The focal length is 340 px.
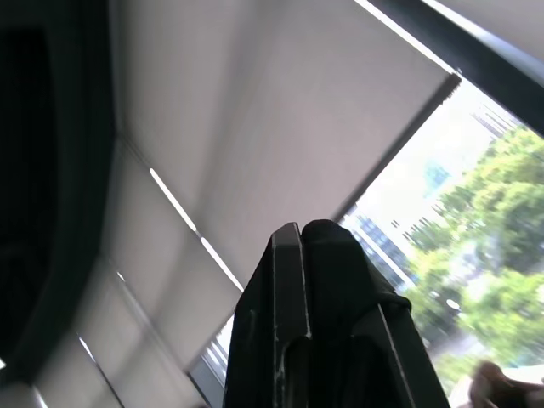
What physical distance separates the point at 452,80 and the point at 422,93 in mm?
64

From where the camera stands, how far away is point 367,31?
0.788 metres

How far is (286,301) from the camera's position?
6.3cm

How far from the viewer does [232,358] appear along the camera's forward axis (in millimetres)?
62

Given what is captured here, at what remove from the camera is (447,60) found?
73.7 centimetres

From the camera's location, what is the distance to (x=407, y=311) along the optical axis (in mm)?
63

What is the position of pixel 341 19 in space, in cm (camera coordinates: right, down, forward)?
(17.2, -44.5, 80.6)

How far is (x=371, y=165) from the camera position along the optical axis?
0.888m

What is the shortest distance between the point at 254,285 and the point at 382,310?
26 mm

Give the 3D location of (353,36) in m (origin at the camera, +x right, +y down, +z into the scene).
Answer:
(0.201, -0.403, 0.805)

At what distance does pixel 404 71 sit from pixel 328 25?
21.7 centimetres

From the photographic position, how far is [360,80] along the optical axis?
2.715ft

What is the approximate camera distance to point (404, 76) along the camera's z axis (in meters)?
0.781

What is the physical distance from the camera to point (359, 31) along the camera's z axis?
79.5 cm

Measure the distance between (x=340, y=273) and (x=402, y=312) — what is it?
1.4cm

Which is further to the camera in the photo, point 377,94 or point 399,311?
point 377,94

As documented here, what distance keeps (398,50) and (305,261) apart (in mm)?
838

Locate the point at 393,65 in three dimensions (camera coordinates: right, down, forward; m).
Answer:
(0.290, -0.327, 0.783)

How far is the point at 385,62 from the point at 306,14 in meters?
0.233
